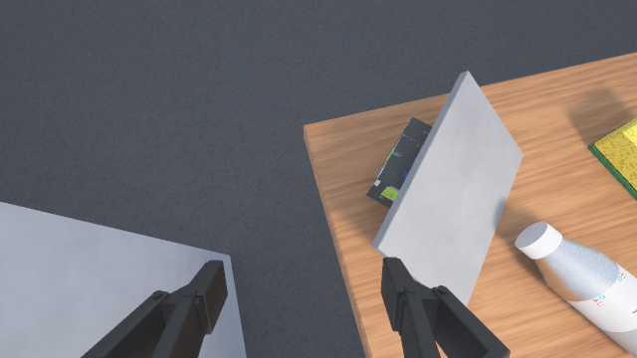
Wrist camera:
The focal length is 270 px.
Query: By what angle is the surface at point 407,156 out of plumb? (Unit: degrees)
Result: 90 deg.
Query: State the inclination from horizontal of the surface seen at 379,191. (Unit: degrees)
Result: 90 deg.
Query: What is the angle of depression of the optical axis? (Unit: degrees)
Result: 71 deg.
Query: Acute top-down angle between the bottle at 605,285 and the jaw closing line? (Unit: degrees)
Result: 45 deg.
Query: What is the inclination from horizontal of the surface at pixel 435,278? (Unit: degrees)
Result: 33 deg.
